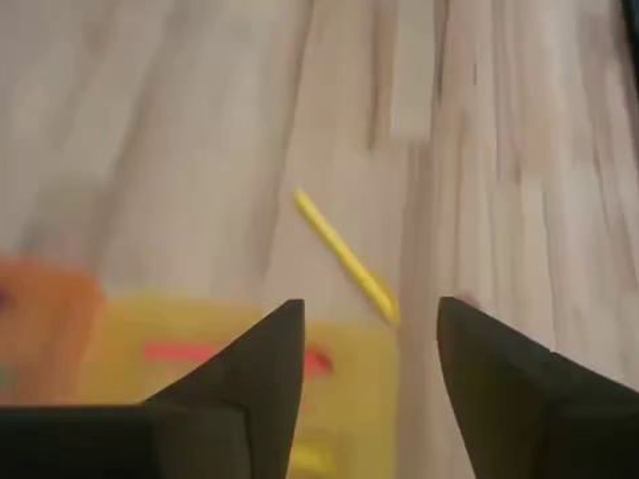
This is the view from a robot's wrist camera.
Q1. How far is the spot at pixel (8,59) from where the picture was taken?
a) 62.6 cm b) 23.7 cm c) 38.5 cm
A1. c

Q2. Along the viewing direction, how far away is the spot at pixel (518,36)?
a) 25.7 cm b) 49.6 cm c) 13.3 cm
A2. b

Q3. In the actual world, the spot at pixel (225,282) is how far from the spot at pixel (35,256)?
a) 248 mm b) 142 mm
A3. b

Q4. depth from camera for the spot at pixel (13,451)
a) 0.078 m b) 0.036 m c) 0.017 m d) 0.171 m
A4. b

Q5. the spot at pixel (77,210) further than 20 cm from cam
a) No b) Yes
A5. b

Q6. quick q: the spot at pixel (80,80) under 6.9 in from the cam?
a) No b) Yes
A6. a

